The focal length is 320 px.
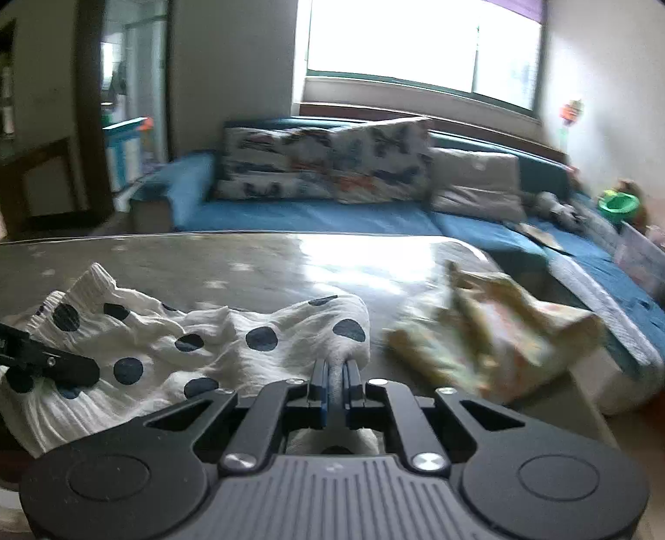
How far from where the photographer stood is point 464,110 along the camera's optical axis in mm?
2282

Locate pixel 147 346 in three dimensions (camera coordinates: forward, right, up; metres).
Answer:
(0.188, -0.125, -0.050)

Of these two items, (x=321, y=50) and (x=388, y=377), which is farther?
(x=321, y=50)

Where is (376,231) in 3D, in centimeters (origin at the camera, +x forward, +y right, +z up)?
(133.6, 18.1, 16.3)

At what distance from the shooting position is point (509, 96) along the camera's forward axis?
7.648ft

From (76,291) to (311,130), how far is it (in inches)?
63.53

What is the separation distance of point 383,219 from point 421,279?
1.021 meters

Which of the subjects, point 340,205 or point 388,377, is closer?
point 388,377

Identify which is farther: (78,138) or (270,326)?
(78,138)

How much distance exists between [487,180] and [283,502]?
199.8cm

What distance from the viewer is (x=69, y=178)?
5.855ft

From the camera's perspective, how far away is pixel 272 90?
171.2cm

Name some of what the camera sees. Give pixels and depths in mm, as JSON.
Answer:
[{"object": "grey speckled table", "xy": [256, 262], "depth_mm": 465}, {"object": "blue sofa", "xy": [334, 217], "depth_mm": 1418}, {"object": "yellowish cloth", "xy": [486, 336], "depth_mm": 302}, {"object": "white polka-dot garment", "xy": [169, 340], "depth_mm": 189}]

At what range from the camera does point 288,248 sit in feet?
1.665

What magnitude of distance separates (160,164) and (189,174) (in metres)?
2.635

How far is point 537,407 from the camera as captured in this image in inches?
10.36

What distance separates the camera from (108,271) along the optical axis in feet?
1.363

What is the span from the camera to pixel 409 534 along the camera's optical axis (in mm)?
34
